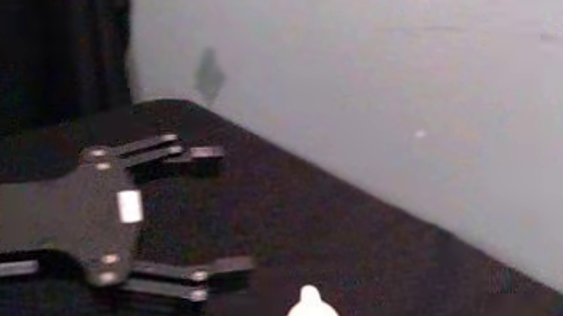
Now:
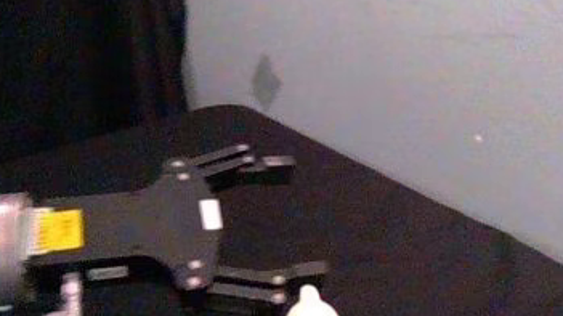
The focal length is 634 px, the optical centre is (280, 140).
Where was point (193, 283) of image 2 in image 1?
[106, 278]
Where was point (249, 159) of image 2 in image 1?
[176, 149]
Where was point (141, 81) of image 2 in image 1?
[83, 74]
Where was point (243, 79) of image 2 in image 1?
[187, 73]
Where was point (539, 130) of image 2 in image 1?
[480, 126]
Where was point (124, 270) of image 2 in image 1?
[34, 265]
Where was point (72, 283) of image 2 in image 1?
out of view
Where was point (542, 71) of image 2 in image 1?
[483, 65]
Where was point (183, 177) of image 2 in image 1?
[103, 167]
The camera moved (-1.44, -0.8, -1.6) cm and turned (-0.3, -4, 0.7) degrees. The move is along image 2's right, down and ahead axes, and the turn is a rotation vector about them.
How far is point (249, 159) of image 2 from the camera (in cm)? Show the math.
Same point in image 1: (176, 149)
Lens distortion: small
Corrected for the turn = (176, 149) rotated by (0.3, 4, -0.7) degrees = (221, 147)
Disparity in x = 221 − 249 = -28 px
Pixels from centre = 221 − 280 = -59 px
Depth = (focal length × move right − pixels from centre × move ahead) / disparity = (634 × (-1.44) − (-59) × (-1.6)) / (-28) = (-912.96 − 94.4) / (-28) = -1007.36 / (-28) = 36.0 cm
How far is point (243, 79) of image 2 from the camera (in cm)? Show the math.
Same point in image 1: (187, 73)
Lens distortion: small
Corrected for the turn = (187, 73) rotated by (0.3, 4, -0.7) degrees = (231, 71)
Disparity in x = 231 − 243 = -12 px
Pixels from centre = 231 − 280 = -49 px
Depth = (focal length × move right − pixels from centre × move ahead) / disparity = (634 × (-1.44) − (-49) × (-1.6)) / (-12) = (-912.96 − 78.4) / (-12) = -991.36 / (-12) = 82.6 cm
